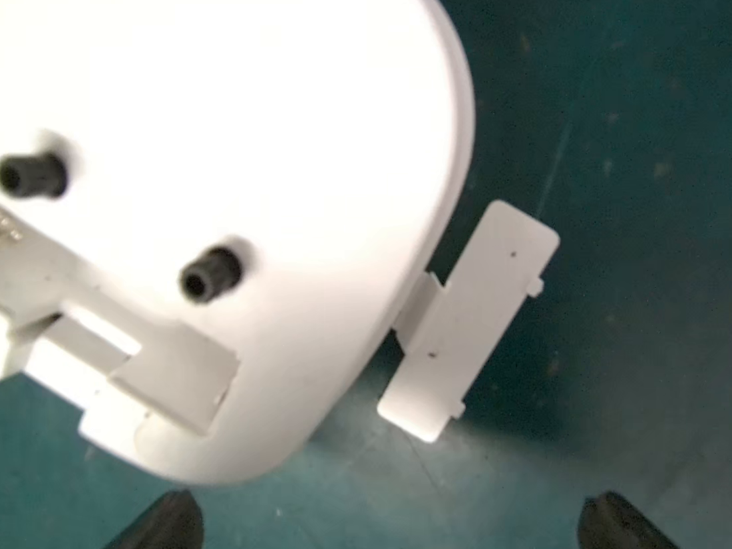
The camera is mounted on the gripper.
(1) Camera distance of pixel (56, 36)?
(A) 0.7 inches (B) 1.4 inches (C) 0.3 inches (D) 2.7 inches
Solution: D
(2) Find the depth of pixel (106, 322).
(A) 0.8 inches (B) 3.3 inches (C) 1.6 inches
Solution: B
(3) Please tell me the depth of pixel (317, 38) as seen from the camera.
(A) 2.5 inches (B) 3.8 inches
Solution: A
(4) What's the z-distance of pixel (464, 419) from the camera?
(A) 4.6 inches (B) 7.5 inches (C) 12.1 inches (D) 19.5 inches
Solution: A
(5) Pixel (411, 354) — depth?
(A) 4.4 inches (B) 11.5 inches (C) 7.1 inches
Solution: A
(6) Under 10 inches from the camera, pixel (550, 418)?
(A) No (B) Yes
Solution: B
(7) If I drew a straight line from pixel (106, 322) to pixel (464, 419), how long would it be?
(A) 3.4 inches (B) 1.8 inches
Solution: A
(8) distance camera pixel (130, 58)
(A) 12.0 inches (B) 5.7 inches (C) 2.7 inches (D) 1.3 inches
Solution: C
